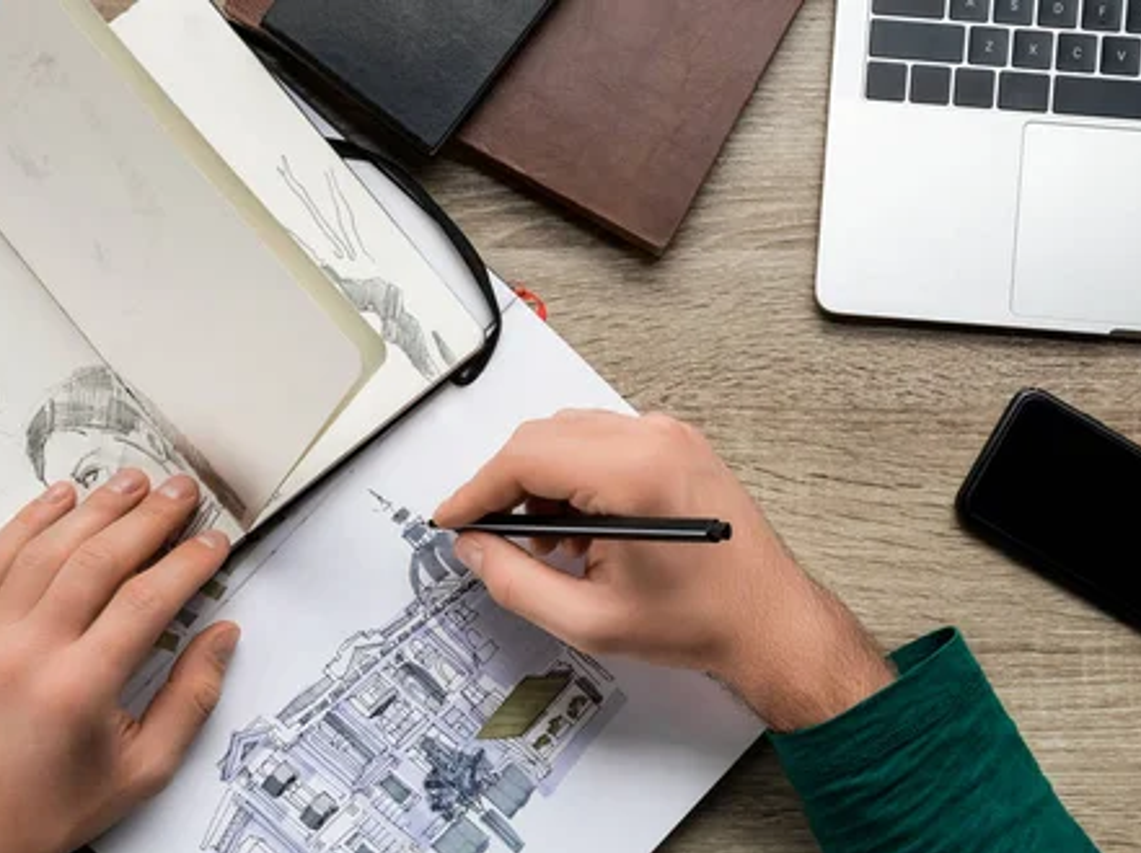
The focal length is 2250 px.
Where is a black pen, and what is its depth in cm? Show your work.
Location: (604, 528)
Edge pixels: (433, 526), (730, 531)
Size in pixels = √((730 − 433)² + (531 − 526)²) = 297 px
True size ≈ 11.4 cm
Depth = focal length × true size ÷ size in pixels = 2250 × 11.4 ÷ 297 = 86.4 cm
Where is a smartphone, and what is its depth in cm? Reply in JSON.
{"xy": [1124, 528], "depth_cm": 98.0}
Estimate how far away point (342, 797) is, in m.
0.947
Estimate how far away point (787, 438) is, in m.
0.984
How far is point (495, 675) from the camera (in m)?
0.956
